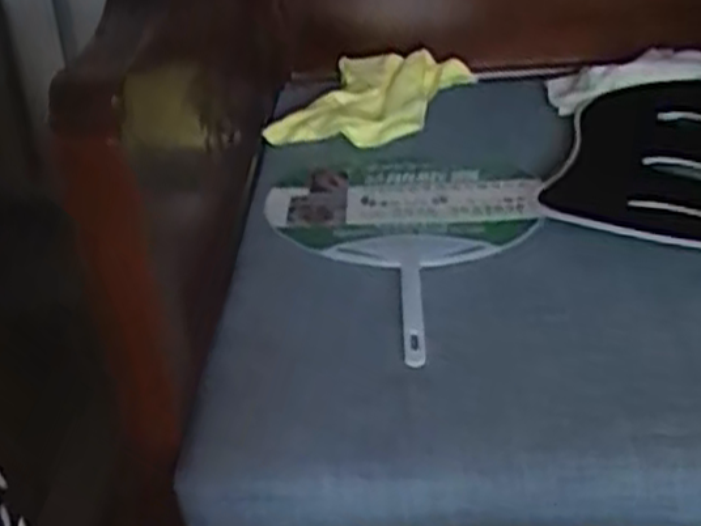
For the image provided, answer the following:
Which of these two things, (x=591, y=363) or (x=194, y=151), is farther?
(x=194, y=151)

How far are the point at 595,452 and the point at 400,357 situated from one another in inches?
5.58

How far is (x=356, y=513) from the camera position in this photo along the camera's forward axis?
0.513 m

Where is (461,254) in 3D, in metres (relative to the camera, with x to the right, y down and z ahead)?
(0.081, -0.006, 0.714)

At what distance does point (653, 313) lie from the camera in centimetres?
59.6

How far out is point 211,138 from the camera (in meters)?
0.768

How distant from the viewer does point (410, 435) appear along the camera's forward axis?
20.80 inches

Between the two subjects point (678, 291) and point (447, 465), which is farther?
point (678, 291)

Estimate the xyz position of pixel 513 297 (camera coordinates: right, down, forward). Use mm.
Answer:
(111, 24, 661)

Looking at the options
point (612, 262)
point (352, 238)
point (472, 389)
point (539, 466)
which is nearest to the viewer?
point (539, 466)

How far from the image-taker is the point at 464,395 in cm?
55.9

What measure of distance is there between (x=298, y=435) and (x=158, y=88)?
1.131 feet

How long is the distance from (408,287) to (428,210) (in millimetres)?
154

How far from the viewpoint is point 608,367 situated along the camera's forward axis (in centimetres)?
56.1

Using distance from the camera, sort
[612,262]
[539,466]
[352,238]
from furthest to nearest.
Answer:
[352,238]
[612,262]
[539,466]

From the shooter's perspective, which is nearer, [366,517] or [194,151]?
[366,517]

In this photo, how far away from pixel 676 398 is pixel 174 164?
1.406ft

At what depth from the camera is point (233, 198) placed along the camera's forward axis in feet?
2.517

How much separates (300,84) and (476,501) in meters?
0.653

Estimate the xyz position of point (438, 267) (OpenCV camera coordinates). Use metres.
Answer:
(0.064, 0.003, 0.699)

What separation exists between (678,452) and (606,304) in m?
0.126

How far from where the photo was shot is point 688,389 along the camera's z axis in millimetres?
547

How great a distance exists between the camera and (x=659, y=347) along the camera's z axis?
56.4cm
